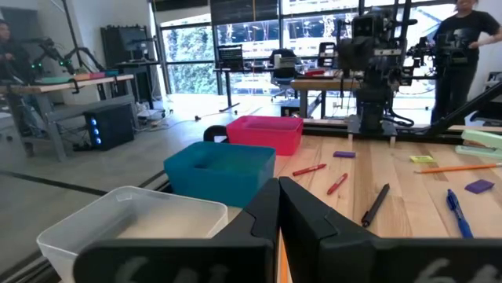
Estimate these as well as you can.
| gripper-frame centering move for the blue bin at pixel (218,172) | left 6.8 centimetres / down 12.7 centimetres |
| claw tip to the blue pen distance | 43.0 centimetres |
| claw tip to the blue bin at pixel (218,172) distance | 30.8 centimetres |
